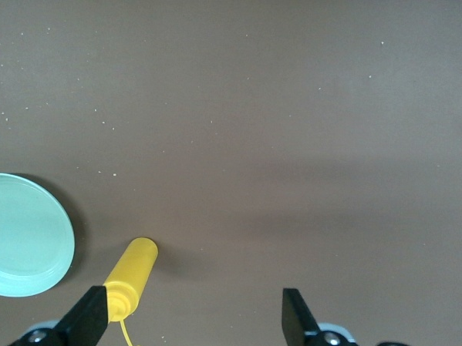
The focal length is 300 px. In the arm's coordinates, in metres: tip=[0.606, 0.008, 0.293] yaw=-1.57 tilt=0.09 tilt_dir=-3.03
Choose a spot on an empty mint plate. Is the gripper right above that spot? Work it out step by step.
Empty mint plate: at (15, 233)
Spot straight below the gripper: (206, 186)
Offset right in the image: about -0.298 m
Offset up in the image: about -0.072 m
Image right, in the arm's axes = (cos(yaw), sin(yaw)) = (cos(-1.57), sin(-1.57)) = (0.001, -1.000)
Image up, in the arm's axes = (-sin(yaw), cos(yaw)) = (1.000, 0.001)
Move = offset right * image right + offset up * image up = -0.298 * (0.001, -1.000) + (-0.072) * (1.000, 0.001) = (-0.072, 0.298) m
Target = tip + move = (0.606, 0.008) + (-0.072, 0.298) = (0.534, 0.306) m
Distance to move = sqrt((-0.072)^2 + 0.298^2) = 0.307 m
Lined up (within 0.02 m)? 0.307 >= 0.02, so no
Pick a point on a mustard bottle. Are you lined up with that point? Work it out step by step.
Mustard bottle: at (129, 277)
Spot straight below the gripper: (206, 186)
Offset right in the image: about -0.093 m
Offset up in the image: about -0.090 m
Image right, in the arm's axes = (cos(yaw), sin(yaw)) = (cos(-1.57), sin(-1.57)) = (0.001, -1.000)
Image up, in the arm's axes = (-sin(yaw), cos(yaw)) = (1.000, 0.001)
Move = offset right * image right + offset up * image up = -0.093 * (0.001, -1.000) + (-0.090) * (1.000, 0.001) = (-0.090, 0.093) m
Target = tip + move = (0.606, 0.008) + (-0.090, 0.093) = (0.516, 0.101) m
Distance to move = sqrt((-0.090)^2 + 0.093^2) = 0.129 m
Lined up (within 0.02 m)? 0.129 >= 0.02, so no
